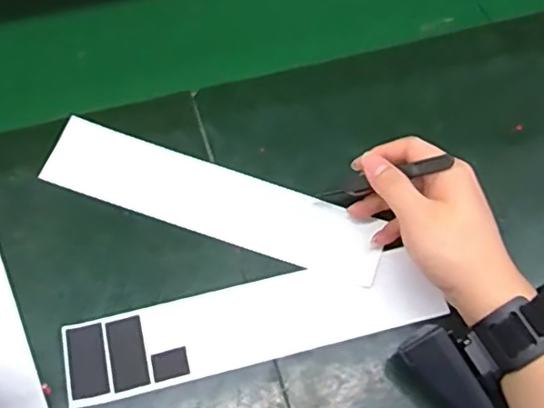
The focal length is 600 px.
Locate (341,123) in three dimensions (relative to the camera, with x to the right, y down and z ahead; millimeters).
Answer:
(57, -66, 491)

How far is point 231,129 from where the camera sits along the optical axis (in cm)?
49.0

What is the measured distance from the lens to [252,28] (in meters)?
0.555

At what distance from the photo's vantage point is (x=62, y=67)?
543 millimetres

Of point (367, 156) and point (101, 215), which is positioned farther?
point (101, 215)

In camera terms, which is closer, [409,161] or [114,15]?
[409,161]

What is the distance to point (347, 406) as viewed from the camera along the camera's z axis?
0.399 meters

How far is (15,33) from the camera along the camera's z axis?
1.805ft

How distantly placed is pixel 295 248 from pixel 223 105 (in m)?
0.137

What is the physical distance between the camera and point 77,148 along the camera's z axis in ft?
1.581

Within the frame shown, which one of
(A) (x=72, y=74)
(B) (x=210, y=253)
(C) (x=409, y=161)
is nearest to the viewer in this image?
(C) (x=409, y=161)

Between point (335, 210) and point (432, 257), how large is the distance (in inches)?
4.28

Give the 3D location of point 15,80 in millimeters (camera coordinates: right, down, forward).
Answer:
(-222, -107, 533)

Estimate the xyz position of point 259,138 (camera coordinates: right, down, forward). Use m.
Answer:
(-0.010, -0.053, 0.488)

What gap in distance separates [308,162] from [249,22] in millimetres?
163

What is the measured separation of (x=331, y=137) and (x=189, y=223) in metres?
0.133

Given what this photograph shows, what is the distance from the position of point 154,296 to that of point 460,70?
0.327 metres

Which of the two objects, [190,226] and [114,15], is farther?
[114,15]

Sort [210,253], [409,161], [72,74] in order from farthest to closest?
[72,74] > [210,253] > [409,161]

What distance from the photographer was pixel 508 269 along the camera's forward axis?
368mm

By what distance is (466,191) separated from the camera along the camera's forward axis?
377mm

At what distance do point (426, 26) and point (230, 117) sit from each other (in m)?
0.211

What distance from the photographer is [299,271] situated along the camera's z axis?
1.448 feet
